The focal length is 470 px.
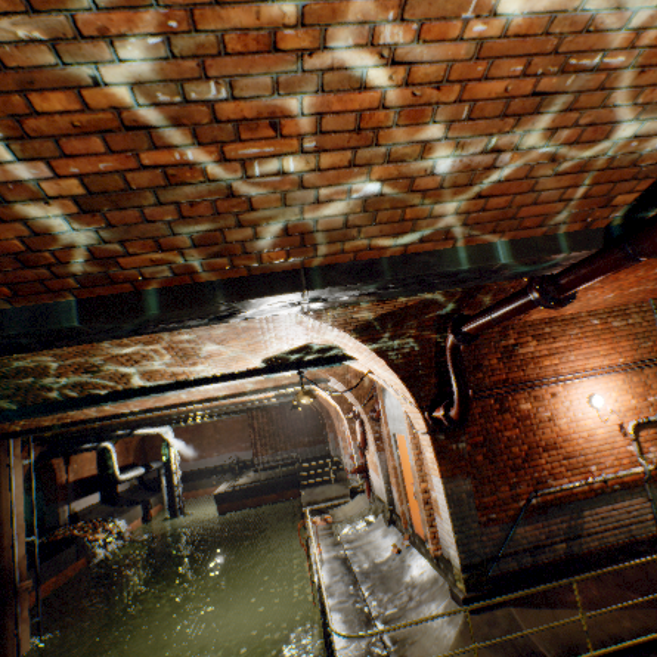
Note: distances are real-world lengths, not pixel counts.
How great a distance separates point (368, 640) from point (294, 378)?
6.15 meters

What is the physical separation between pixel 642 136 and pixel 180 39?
2158 mm

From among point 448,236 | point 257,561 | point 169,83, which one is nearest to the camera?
point 169,83

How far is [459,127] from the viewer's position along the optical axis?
1.95m

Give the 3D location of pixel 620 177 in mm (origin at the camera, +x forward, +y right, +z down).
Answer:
(2526, 1631, -842)

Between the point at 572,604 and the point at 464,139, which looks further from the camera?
the point at 572,604

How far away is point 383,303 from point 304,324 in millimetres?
1078

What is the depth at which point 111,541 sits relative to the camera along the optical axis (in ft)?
81.5

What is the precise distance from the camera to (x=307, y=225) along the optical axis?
2.41 meters

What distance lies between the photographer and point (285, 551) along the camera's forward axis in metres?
28.4

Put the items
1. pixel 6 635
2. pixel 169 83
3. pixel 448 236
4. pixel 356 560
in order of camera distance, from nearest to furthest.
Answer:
pixel 169 83, pixel 448 236, pixel 356 560, pixel 6 635

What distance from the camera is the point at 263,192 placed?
6.97ft

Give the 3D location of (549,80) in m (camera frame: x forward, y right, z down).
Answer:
(1.79, 0.88, -0.98)

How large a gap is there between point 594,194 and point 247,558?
97.8ft

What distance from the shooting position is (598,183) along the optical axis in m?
2.54

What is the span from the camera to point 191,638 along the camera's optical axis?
879 inches

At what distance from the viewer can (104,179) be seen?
1.89 m

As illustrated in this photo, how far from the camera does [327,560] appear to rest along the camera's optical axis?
468 inches

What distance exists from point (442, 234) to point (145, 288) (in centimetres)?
172

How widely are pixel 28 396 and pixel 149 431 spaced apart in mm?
21158

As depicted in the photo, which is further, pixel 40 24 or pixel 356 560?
pixel 356 560

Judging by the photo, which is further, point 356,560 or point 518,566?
point 356,560

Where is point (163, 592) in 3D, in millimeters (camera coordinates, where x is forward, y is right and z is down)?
(27988, -9336, 14981)
